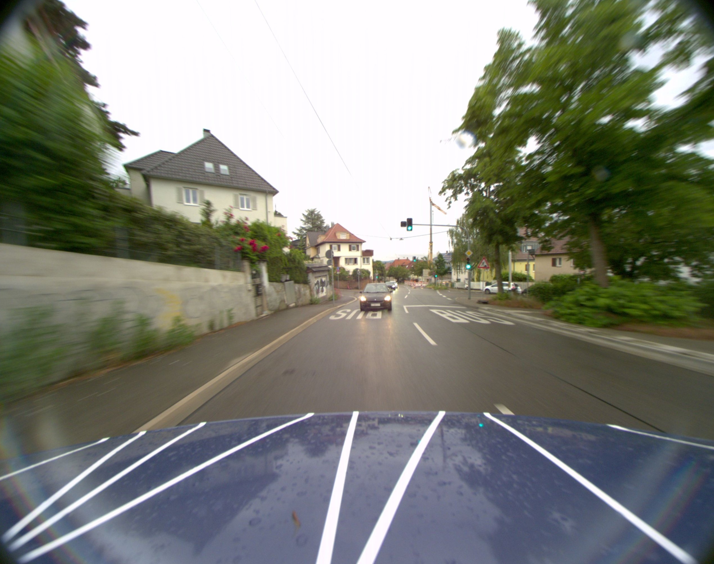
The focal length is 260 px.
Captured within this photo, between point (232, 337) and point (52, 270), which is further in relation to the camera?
point (232, 337)

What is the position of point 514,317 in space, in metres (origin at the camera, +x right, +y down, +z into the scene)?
(6.38, 1.44, 10.35)

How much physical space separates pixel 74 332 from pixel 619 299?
1249 centimetres

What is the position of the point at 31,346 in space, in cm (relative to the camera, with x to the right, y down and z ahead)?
(-435, 86, 339)

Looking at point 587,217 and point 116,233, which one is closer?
point 116,233

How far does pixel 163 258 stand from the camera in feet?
19.8

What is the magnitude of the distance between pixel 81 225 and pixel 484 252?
4091 cm

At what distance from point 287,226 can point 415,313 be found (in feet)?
65.1

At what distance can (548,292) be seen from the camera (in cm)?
1716

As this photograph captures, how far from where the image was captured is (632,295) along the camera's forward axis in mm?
7329

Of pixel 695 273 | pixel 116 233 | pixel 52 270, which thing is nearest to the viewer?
pixel 52 270

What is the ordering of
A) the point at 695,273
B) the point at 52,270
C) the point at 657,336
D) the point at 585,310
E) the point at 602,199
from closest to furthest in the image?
1. the point at 52,270
2. the point at 657,336
3. the point at 602,199
4. the point at 585,310
5. the point at 695,273

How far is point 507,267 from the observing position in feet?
118

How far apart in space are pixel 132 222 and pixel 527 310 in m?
15.4

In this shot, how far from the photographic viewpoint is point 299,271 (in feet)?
53.2

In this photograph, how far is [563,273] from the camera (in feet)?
90.9

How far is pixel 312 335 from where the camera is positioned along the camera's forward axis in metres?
8.17

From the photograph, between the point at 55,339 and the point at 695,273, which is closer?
the point at 55,339

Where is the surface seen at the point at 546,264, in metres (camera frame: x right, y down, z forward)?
(23.67, -2.12, 32.04)

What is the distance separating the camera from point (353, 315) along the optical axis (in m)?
12.5

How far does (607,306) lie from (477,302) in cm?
993

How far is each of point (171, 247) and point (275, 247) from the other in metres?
6.53

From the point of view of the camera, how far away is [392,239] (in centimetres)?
2859
